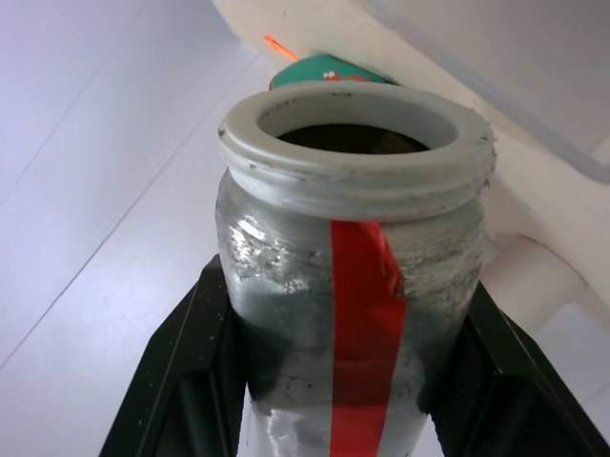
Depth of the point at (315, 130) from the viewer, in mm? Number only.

70

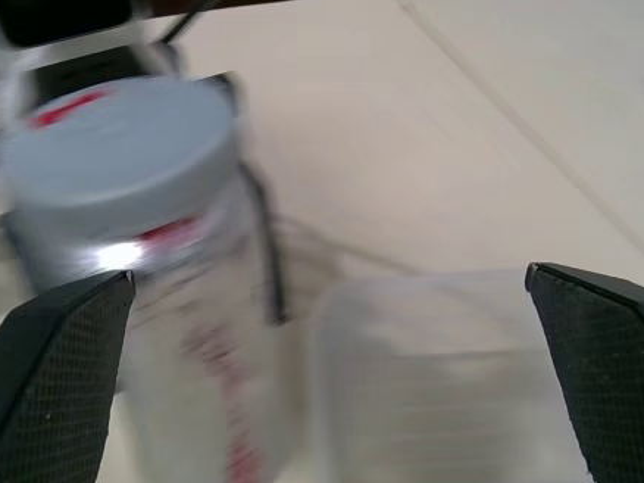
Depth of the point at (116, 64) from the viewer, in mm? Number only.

173

